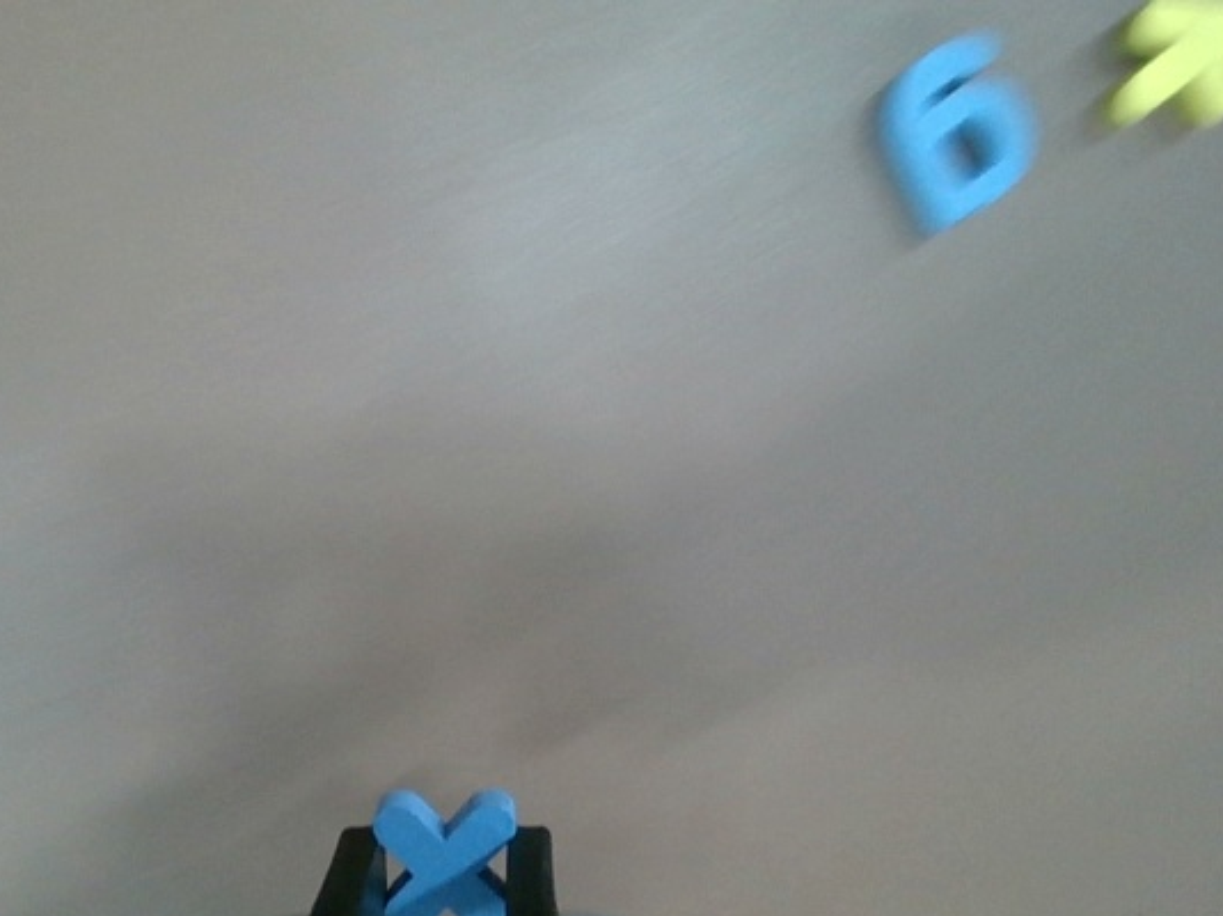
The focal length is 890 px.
Measure the width of the blue letter at [958, 131] from the image. Roughly is fine.
Around 3 centimetres
So how far away from us is the blue letter at [958, 131] in this picture? Roughly is fine.
Around 18 centimetres
